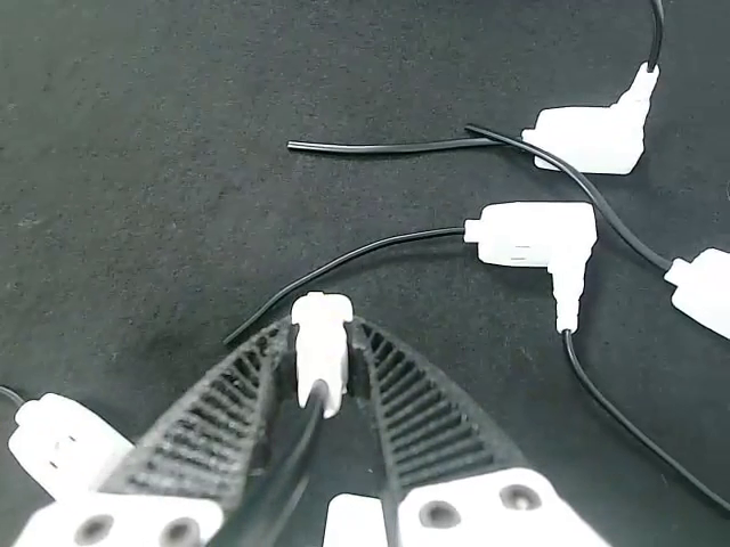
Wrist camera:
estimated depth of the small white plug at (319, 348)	12.3 cm
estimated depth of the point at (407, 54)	31.8 cm
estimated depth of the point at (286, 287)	25.6 cm
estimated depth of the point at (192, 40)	34.0 cm
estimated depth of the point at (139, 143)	30.6 cm
